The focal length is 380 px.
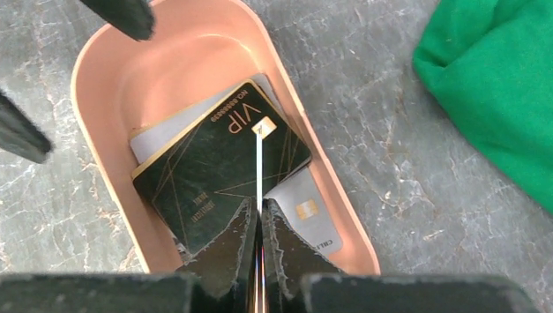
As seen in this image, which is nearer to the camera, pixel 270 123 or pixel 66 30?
pixel 270 123

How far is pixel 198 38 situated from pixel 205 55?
0.036ft

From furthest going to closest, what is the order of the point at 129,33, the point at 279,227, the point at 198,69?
the point at 198,69 → the point at 129,33 → the point at 279,227

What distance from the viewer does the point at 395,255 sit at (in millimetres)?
217

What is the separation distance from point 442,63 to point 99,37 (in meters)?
0.180

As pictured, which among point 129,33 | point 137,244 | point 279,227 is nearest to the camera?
point 279,227

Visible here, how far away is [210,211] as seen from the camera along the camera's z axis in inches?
7.98

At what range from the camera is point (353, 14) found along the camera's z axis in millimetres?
231

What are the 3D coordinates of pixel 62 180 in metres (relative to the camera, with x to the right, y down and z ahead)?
(-0.128, 0.014, 0.222)

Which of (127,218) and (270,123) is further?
(270,123)

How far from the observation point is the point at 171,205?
0.203 m

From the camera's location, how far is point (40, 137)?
0.337ft

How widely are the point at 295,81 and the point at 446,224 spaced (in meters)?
0.120

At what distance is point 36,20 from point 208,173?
0.149m

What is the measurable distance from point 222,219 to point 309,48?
113 millimetres

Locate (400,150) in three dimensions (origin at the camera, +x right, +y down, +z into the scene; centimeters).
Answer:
(7.2, -0.4, 22.3)

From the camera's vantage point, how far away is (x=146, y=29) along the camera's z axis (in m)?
0.136

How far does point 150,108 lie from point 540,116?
202 millimetres

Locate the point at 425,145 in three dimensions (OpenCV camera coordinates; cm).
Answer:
(8.6, -0.7, 22.3)

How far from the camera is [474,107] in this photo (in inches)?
7.37

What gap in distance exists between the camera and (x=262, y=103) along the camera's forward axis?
8.21 inches

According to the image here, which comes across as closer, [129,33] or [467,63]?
[129,33]

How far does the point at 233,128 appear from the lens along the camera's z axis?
207 mm
